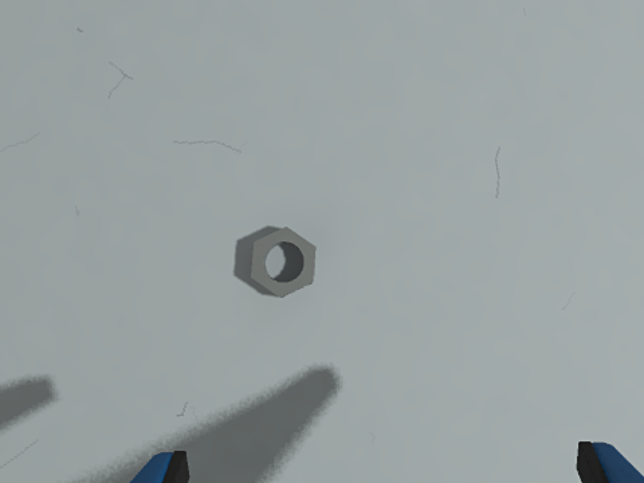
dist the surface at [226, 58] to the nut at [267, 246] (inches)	2
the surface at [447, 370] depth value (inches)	8
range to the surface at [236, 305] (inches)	8
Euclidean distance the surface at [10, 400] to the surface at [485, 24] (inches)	6
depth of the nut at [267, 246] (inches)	8
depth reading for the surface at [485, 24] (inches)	8
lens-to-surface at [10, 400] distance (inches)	8
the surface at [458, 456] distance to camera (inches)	8
